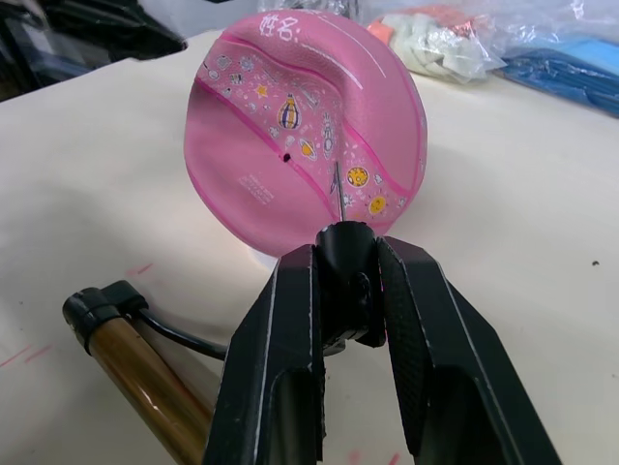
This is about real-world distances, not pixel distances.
How far is the point at 359,87 to the point at 339,61?
Answer: 1.8cm
Work out how far the point at 408,114 is from the camera's viewpoint.
(1) 5.0cm
(2) 10.0cm
(3) 20.0cm
Answer: 3
Quick one: how much further out is the point at 359,87 than the point at 430,326?
(1) 22.2cm
(2) 14.1cm
Answer: 2
What is the distance between the point at 430,326 and the point at 191,108, measured point to point?
(1) 23.7cm
(2) 195.7cm
(3) 96.9cm
(4) 48.0cm
Answer: 1
For the log: distance between the point at 453,18 and the point at 221,250?
(1) 31.5cm
(2) 48.2cm
Answer: 2
From this vantage point, how far off is the point at 339,61?
(1) 40.6cm
(2) 20.6cm
Answer: 2
